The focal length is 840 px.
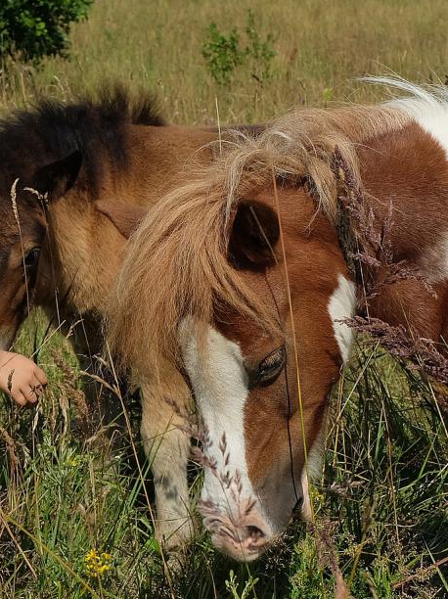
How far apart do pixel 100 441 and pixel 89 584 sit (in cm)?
88

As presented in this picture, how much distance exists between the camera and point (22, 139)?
336 cm

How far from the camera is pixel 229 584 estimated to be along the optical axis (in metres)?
2.15

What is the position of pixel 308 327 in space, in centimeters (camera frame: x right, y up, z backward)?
(22, -7, -221)

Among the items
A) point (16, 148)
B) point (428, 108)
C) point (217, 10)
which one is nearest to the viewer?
point (428, 108)

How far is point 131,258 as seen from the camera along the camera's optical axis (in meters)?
2.27

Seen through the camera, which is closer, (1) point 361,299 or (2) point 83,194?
(1) point 361,299

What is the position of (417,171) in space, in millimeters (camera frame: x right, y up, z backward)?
(547, 362, -2401)

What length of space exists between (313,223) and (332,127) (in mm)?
358

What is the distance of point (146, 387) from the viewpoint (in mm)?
3043

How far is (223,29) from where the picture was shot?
36.4ft

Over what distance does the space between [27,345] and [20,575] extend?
1.38m

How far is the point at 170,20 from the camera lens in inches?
460

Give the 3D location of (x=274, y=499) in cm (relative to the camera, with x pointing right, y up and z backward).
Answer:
(13, -51, -216)

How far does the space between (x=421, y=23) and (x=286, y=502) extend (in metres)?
9.76

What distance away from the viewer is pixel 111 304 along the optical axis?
2436mm

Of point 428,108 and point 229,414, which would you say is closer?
point 229,414

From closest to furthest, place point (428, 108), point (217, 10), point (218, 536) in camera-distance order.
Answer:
point (218, 536)
point (428, 108)
point (217, 10)

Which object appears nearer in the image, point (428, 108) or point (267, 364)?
point (267, 364)

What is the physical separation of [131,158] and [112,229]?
1.05ft

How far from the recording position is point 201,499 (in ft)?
6.99

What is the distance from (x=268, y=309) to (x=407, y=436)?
1.33 meters

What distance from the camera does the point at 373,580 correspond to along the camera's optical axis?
2459mm
